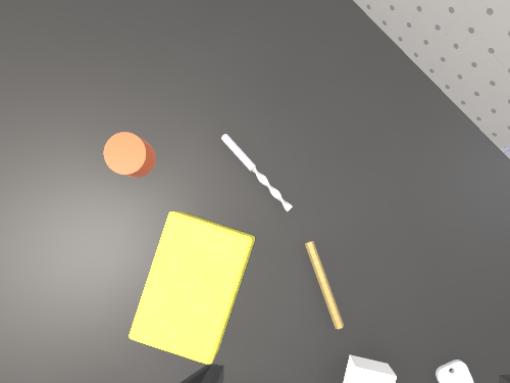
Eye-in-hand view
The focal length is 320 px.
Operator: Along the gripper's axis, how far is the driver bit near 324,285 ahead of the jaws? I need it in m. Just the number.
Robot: 0.129
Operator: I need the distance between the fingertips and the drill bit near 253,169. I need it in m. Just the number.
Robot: 0.164
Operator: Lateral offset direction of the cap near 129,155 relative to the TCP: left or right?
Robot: left
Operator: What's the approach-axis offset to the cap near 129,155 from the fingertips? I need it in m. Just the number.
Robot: 0.118
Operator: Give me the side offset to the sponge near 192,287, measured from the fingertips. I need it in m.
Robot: left 0.086
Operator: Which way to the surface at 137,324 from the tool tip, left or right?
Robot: left
